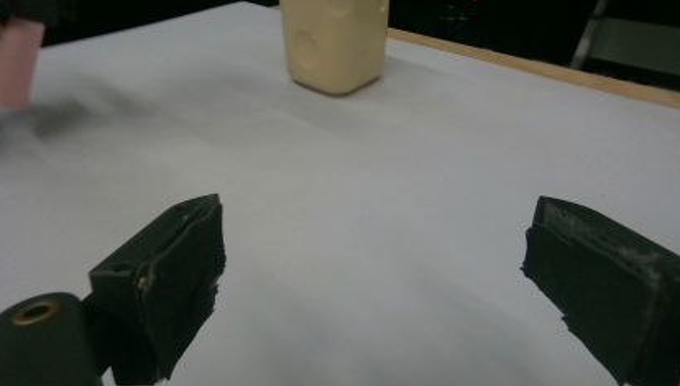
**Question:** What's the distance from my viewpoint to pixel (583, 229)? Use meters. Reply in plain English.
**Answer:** From where the picture was taken, pixel (583, 229) is about 0.071 meters away.

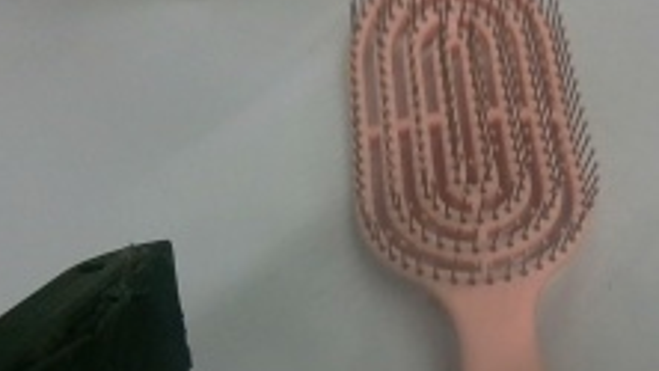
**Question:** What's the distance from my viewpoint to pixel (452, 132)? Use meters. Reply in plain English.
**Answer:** From where the picture was taken, pixel (452, 132) is about 0.200 meters away.

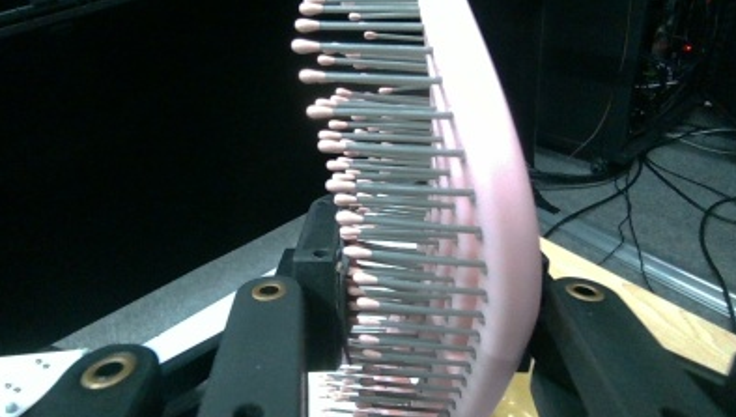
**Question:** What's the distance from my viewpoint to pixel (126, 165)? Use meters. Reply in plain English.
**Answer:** From where the picture was taken, pixel (126, 165) is about 1.051 meters away.

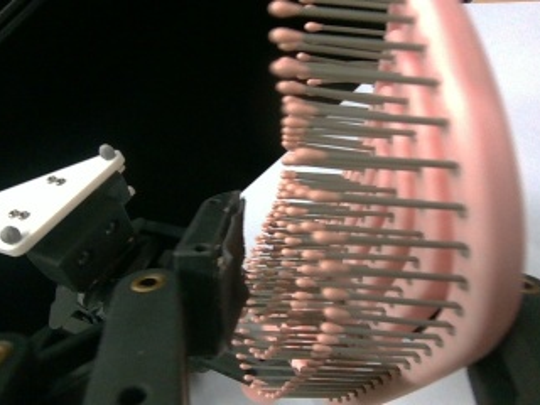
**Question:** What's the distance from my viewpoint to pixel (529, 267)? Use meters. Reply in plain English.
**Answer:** From where the picture was taken, pixel (529, 267) is about 0.216 meters away.

